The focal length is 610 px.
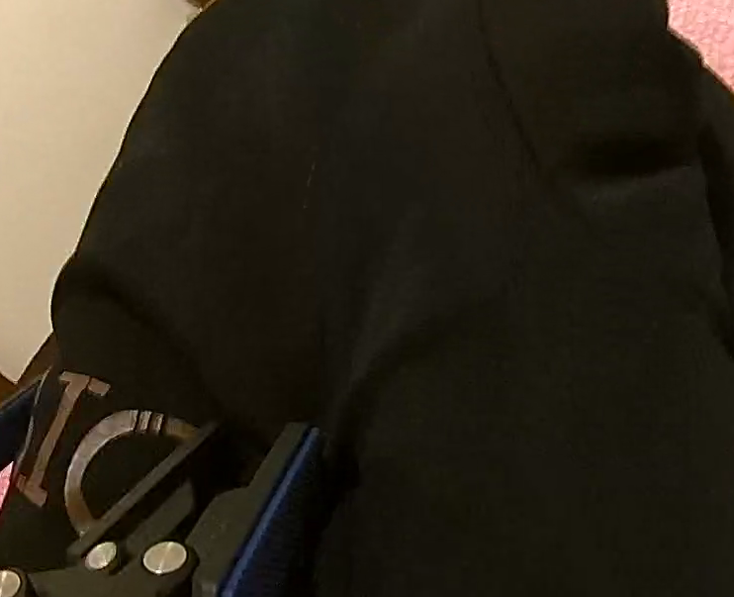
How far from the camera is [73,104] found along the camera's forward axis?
1.412 metres

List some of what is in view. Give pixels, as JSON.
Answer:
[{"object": "sweatshirt", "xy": [494, 245]}]

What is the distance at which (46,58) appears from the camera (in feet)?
4.417

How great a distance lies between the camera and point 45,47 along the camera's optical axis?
1336 millimetres

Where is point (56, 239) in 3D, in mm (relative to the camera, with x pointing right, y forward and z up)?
(-802, 1417, 141)

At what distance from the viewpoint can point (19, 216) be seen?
1.346m

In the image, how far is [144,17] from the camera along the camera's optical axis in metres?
1.511

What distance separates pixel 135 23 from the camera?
1494 mm

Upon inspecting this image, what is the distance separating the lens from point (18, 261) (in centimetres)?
135.3

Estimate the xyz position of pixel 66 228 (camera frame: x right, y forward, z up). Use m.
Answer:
(-0.780, 1.430, 0.169)

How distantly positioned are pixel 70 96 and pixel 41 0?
0.928 ft

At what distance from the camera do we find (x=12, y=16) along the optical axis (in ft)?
4.143
